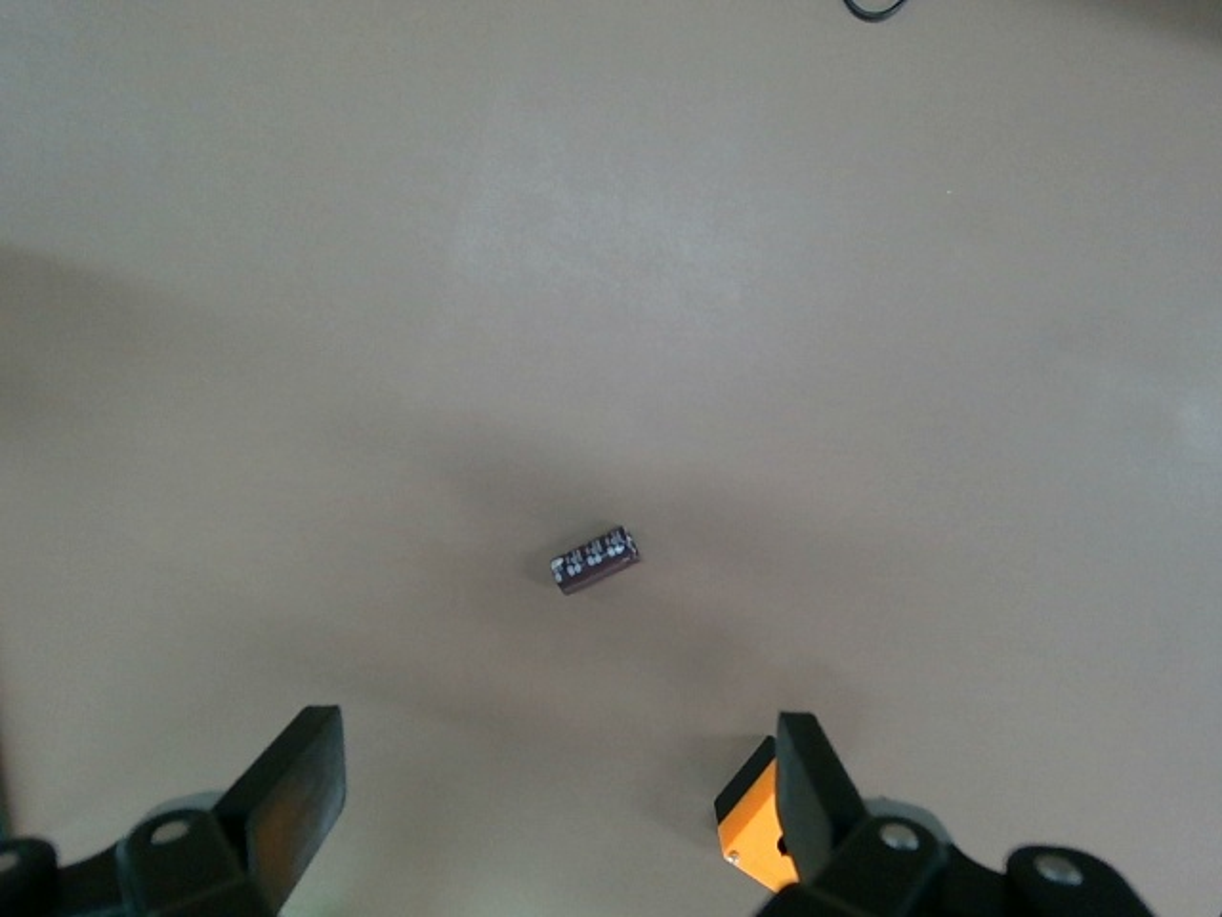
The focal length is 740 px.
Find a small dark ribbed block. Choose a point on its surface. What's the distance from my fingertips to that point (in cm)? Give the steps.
Where the fingertips would meet: pixel (567, 730), depth ≈ 16.4 cm
Small dark ribbed block: pixel (594, 560), depth ≈ 54.2 cm
Forward = object depth − fingertip depth = 54.2 − 16.4 = 37.8 cm
Right of the fingertips ≈ -0.5 cm
Down from the fingertips ≈ 1.3 cm
Straight-line distance = √(forward² + right² + down²) = √(37.8² + (-0.5)² + 1.3²) = 37.8 cm
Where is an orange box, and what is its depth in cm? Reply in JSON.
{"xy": [747, 835], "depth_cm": 53.6}
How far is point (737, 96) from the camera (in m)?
0.513
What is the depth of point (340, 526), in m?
0.567
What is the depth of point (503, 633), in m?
0.579
